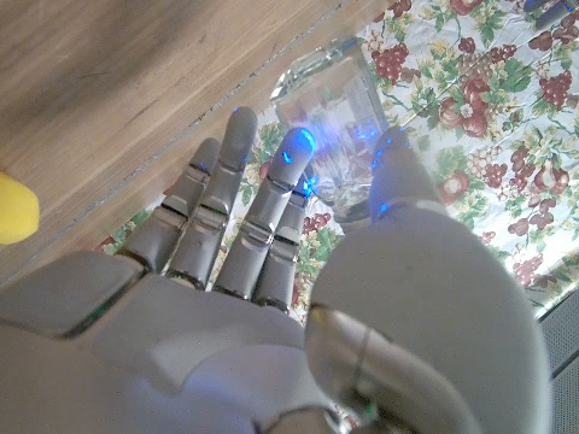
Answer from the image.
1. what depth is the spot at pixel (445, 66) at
689 millimetres.
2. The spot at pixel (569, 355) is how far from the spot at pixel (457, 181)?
1276 millimetres.
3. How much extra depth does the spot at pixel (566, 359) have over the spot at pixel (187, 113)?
1055 millimetres.
